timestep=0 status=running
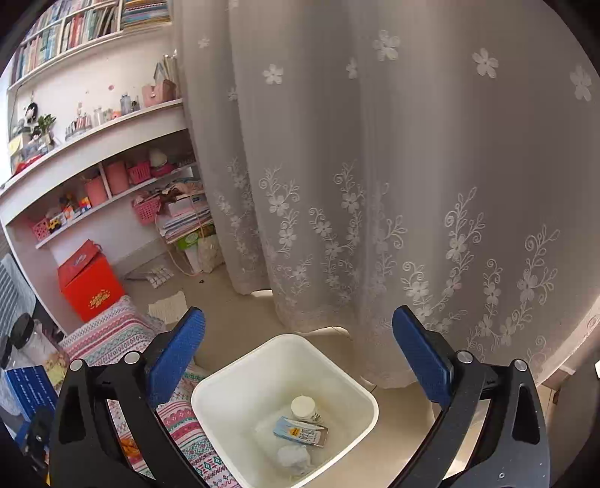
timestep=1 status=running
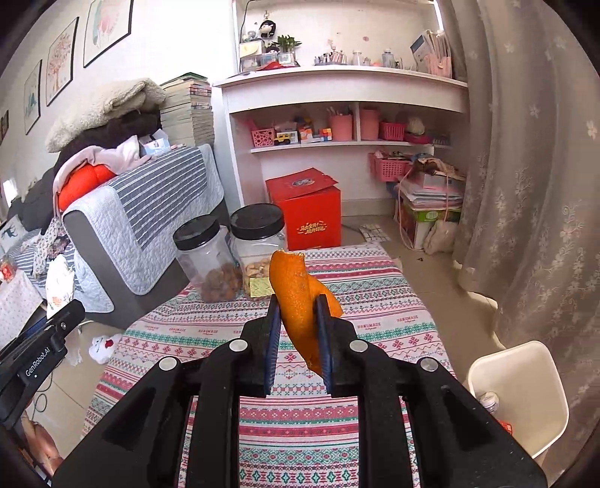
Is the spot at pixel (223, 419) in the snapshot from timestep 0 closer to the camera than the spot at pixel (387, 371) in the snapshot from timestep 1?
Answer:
no
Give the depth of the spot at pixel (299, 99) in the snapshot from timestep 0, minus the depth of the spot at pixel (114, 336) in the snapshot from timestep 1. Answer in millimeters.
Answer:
-252
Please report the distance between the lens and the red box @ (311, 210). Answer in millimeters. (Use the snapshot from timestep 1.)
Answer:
888
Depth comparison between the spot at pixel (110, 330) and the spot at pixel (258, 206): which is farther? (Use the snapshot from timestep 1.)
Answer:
spot at pixel (110, 330)
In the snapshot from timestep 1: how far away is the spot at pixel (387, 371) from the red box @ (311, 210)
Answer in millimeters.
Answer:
845
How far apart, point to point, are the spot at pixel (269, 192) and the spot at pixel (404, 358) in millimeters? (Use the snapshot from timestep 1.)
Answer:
815
